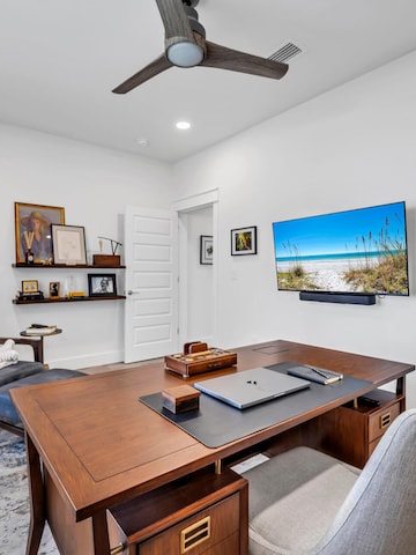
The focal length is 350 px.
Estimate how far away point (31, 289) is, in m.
3.879
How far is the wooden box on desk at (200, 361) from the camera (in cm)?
160.8
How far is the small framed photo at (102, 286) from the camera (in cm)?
445.3
